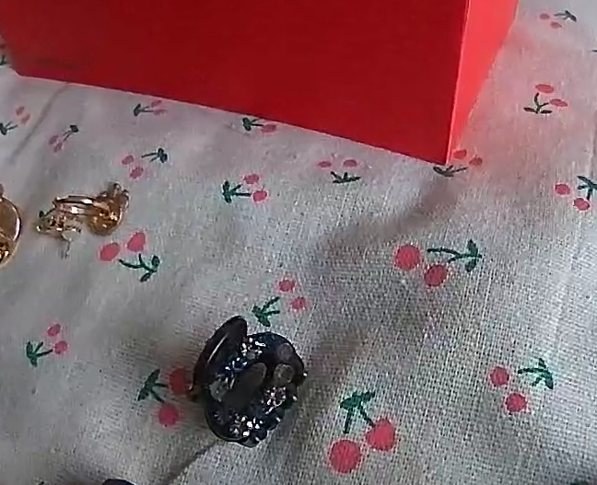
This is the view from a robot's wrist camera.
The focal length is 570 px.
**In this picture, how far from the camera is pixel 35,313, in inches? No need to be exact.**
5 in, roughly.

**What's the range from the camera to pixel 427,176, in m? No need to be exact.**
It's roughly 0.15 m from the lens.

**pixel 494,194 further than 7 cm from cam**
Yes.

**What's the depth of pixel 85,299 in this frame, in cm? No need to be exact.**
It's 14 cm away.

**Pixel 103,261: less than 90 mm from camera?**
No.

